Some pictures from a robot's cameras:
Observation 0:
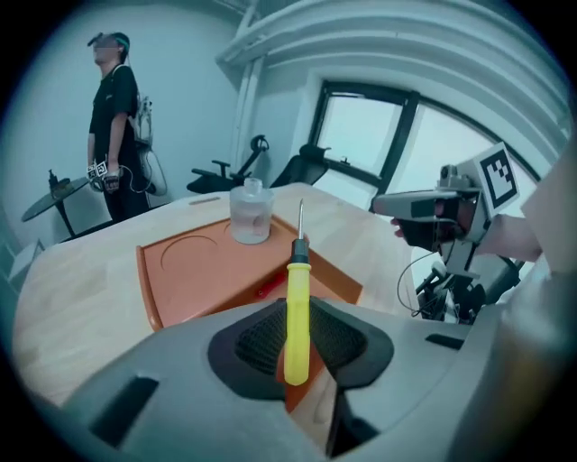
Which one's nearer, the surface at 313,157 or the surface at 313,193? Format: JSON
{"value": "surface at 313,193"}
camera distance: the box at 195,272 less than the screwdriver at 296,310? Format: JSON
{"value": false}
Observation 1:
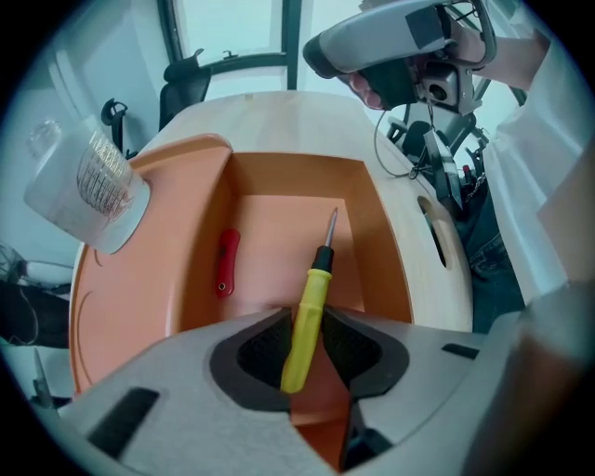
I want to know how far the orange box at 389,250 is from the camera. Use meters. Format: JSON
{"value_m": 0.09}
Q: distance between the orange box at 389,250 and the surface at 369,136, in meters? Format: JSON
{"value_m": 0.31}
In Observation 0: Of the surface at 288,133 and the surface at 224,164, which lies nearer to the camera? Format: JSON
{"value": "surface at 288,133"}
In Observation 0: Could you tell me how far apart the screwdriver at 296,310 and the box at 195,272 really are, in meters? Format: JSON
{"value_m": 0.13}
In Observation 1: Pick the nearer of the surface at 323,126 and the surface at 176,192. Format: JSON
{"value": "surface at 176,192"}
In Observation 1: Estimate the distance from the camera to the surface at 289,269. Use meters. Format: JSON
{"value_m": 0.12}
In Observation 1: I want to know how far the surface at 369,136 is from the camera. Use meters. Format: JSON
{"value_m": 0.26}
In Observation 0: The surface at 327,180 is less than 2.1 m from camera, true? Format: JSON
{"value": true}
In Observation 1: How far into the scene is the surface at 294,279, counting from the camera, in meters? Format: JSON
{"value_m": 0.12}
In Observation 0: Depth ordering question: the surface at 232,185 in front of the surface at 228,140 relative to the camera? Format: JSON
{"value": true}
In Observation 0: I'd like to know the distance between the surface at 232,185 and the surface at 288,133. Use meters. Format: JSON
{"value_m": 0.80}
